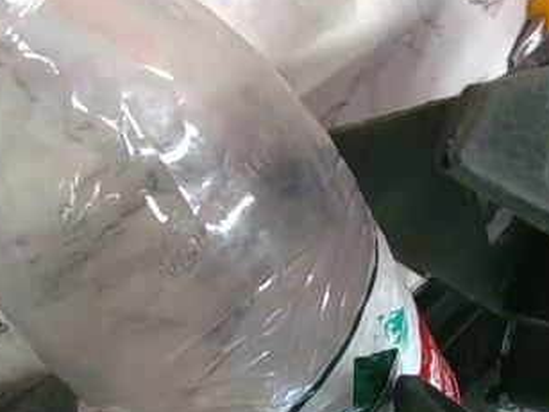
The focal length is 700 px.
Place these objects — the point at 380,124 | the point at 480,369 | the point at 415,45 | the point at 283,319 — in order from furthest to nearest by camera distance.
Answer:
the point at 480,369, the point at 415,45, the point at 380,124, the point at 283,319

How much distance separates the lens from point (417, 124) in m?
0.188

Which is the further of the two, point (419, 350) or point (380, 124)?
point (380, 124)

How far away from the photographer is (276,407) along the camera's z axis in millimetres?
123

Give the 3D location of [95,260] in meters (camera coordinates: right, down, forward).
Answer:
(-0.026, 0.008, 0.102)

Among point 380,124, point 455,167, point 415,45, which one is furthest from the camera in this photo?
point 415,45

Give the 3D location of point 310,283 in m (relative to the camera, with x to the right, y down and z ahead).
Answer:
(0.006, 0.014, 0.122)

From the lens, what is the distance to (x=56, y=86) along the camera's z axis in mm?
94

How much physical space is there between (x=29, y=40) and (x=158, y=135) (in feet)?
0.067

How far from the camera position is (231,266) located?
4.37 inches

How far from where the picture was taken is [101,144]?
9.7 centimetres

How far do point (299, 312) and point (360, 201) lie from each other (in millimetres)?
30

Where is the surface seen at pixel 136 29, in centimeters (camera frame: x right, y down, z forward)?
(-1.9, -2.4, 10.0)

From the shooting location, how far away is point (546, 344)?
0.995ft

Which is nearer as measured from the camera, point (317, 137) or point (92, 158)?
point (92, 158)

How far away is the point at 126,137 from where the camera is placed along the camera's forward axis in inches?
3.86

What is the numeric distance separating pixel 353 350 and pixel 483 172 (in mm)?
54

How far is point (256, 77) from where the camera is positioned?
0.386 ft

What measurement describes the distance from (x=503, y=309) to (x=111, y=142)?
0.139 m

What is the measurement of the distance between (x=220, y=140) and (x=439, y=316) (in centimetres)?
19.3

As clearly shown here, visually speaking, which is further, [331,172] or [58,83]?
[331,172]

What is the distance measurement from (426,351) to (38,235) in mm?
100

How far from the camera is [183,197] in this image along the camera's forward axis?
0.104 m
